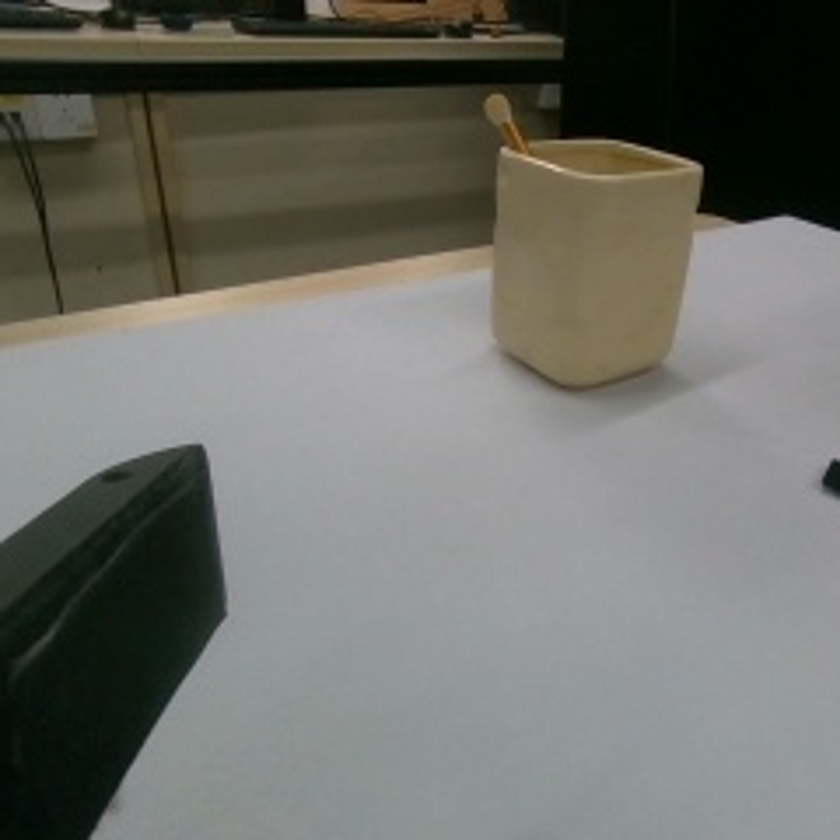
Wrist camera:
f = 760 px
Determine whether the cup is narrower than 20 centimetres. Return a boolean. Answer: True
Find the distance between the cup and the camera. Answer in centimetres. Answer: Approx. 34.1 centimetres.
